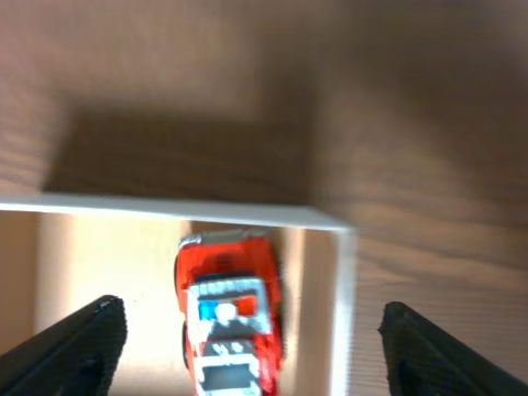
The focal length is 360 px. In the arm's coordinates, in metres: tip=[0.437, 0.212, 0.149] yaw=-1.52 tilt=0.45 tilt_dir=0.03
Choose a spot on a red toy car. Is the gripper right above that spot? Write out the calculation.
Red toy car: at (226, 271)
Where the gripper would land: (249, 263)
Error right in the picture ≈ -0.013 m
Error up in the picture ≈ -0.004 m
Picture right, in the arm's axes = (cos(yaw), sin(yaw)) = (cos(-1.52), sin(-1.52)) = (0.051, -0.999)
Picture up, in the arm's axes = (-sin(yaw), cos(yaw)) = (0.999, 0.051)
Move = error right × picture right + error up × picture up = -0.013 × (0.051, -0.999) + (-0.004) × (0.999, 0.051) = (-0.005, 0.013) m
Goal = tip + move = (0.437, 0.212) + (-0.005, 0.013) = (0.432, 0.225) m
Distance to move = √((-0.005)² + 0.013²) = 0.014 m
Lined up (within 0.02 m)? 0.014 < 0.02, so yes
